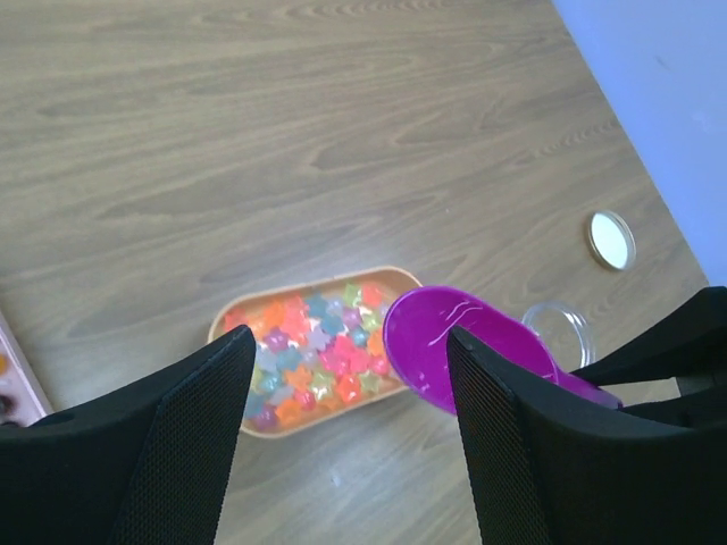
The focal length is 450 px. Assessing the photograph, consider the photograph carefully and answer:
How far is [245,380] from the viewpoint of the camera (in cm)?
13.7

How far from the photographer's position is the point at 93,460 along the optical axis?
0.06 metres

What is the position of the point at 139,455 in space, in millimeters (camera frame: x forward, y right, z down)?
(74, -38, 30)

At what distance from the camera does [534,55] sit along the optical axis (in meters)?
0.66

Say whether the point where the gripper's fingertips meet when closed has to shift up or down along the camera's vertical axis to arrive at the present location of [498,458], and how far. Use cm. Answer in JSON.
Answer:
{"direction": "down", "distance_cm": 1.8}

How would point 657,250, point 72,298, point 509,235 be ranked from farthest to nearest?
point 657,250 → point 509,235 → point 72,298

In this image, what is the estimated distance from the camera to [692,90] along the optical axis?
64.7 centimetres

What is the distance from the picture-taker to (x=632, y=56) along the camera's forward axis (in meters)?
0.69

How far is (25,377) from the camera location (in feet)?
0.91

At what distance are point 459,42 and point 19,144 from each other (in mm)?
508

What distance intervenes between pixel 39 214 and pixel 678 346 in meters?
0.42

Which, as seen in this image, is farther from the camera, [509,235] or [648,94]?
[648,94]

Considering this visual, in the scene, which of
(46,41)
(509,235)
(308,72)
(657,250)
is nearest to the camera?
(46,41)

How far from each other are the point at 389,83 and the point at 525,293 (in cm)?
28.6

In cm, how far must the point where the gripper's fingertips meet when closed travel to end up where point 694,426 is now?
19.2

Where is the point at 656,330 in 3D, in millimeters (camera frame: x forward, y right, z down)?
(247, 163, 30)

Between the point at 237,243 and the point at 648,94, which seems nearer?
the point at 237,243

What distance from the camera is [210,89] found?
406 millimetres

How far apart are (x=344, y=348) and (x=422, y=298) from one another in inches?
7.43

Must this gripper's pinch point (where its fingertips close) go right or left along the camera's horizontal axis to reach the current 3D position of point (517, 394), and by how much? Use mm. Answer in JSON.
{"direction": "right", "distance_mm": 36}

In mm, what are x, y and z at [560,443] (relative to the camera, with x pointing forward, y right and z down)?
(61, 27, 23)

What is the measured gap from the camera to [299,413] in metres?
0.35

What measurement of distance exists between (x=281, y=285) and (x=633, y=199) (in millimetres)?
565

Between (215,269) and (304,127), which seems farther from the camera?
(304,127)

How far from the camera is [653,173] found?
71.5cm

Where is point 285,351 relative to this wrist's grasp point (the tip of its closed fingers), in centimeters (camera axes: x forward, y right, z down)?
(20.5, -5.8, 4.0)

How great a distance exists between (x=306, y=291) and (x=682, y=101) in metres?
0.66
